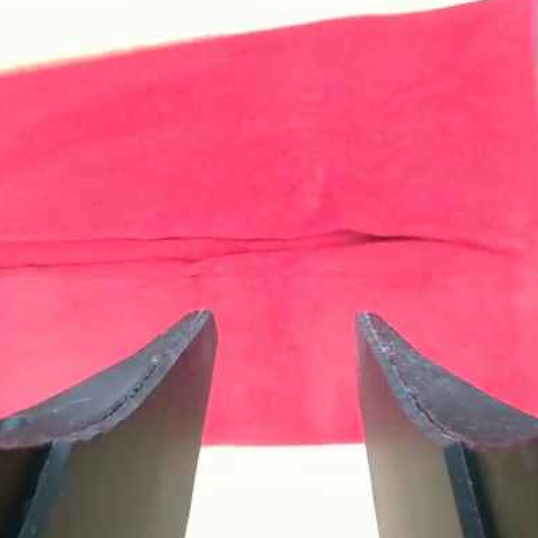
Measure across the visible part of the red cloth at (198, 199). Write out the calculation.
Actual size ≈ 23.8 cm
Endpoints: (182, 44), (225, 444)
Size in pixels = √((225 - 182)² + (444 - 44)²) = 402 px
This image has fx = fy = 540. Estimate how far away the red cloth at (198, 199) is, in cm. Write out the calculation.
Distance = focal length · actual size / size in pixels = 540 · 23.8 / 402 = 32.0 cm
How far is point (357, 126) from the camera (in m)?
0.307
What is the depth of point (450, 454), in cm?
7.5
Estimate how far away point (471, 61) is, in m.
0.297
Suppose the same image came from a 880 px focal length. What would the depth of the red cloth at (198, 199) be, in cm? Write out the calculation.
Distance = focal length · actual size / size in pixels = 880 · 23.8 / 402 = 52.1 cm
